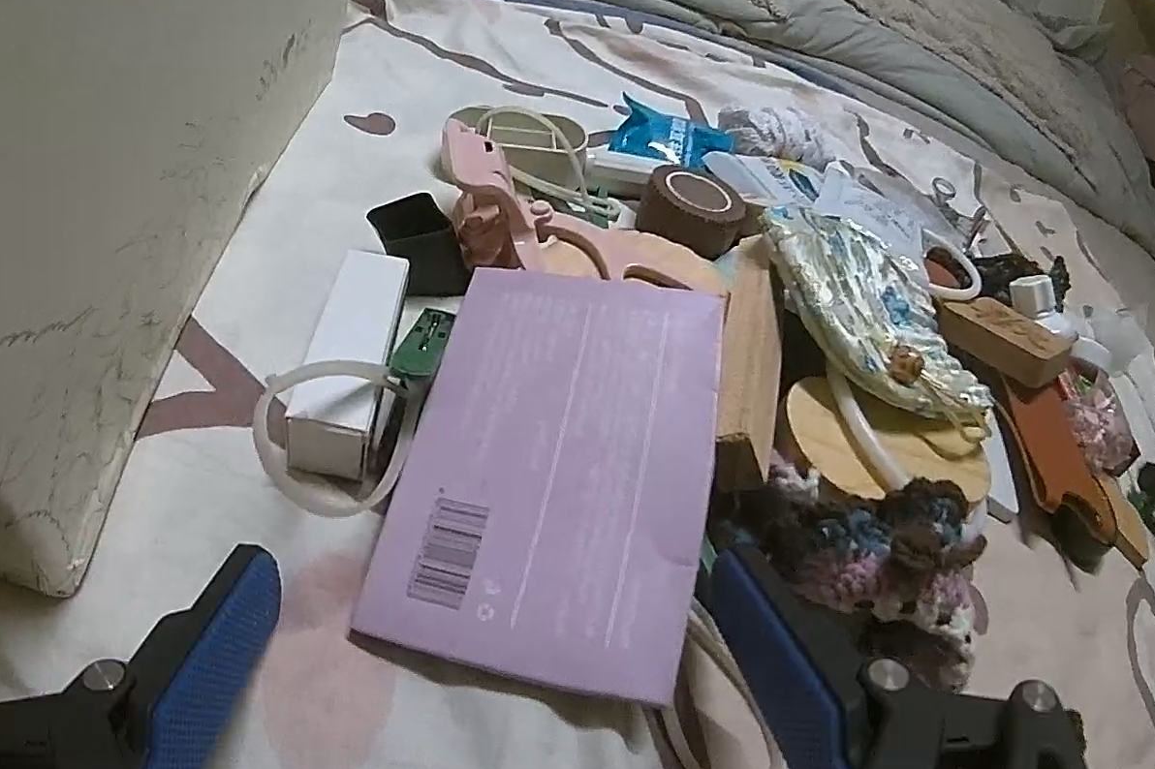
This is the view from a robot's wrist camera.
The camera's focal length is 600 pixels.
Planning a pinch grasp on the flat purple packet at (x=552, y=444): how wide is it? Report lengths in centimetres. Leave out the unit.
6.3
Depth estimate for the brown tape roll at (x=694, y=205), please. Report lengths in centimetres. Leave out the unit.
21.6
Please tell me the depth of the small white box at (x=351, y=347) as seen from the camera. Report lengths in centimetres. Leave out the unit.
13.9
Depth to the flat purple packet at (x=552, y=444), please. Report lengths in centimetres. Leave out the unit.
12.3
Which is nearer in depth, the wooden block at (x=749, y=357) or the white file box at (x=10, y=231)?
white file box
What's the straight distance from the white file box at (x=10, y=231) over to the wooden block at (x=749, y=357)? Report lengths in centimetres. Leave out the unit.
15.6
